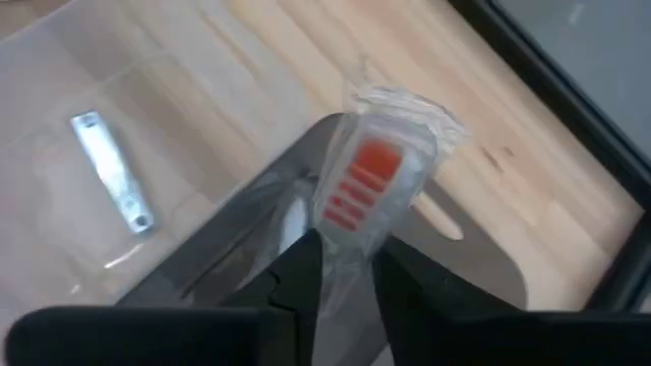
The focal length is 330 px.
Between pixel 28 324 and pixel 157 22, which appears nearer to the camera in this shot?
pixel 28 324

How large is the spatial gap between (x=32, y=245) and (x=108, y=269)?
4.5 centimetres

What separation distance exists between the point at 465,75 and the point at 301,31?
146 millimetres

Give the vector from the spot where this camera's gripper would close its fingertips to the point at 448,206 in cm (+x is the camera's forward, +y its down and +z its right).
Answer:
(14.7, -0.1, 8.7)

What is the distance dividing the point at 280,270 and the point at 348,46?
0.24 meters

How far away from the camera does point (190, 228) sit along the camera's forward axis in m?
0.21

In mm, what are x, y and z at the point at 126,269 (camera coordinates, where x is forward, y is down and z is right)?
(200, 52, -120)

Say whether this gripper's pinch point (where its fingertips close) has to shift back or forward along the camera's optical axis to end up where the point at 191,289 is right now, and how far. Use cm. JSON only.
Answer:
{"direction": "forward", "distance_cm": 9.5}

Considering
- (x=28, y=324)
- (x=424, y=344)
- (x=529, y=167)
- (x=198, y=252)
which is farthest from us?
(x=529, y=167)

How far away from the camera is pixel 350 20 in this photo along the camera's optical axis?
27.4cm

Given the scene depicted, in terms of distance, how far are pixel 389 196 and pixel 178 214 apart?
0.546ft

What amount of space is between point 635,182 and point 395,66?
237 mm

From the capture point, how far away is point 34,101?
0.694 ft

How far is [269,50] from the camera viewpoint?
253 mm

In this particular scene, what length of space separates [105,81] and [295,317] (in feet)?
0.78

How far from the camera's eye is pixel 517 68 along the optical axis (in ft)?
0.97

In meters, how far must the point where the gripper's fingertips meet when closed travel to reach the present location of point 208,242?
0.13

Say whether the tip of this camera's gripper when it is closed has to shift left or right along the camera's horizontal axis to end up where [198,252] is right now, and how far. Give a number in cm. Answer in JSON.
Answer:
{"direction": "left", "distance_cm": 8.9}

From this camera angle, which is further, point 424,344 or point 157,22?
point 157,22

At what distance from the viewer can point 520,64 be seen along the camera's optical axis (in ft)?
0.96

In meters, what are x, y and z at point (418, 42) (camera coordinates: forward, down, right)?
(0.283, -0.123, 0.083)

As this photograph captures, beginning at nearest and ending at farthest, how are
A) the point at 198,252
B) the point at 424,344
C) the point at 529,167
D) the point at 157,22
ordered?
the point at 424,344, the point at 198,252, the point at 157,22, the point at 529,167

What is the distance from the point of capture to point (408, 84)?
0.27 meters

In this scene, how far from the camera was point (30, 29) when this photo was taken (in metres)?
0.22

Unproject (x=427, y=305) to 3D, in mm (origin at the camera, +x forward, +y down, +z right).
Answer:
(64, 24, 21)

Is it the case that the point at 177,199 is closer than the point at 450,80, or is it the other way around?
the point at 177,199

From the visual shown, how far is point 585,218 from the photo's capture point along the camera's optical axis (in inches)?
10.93
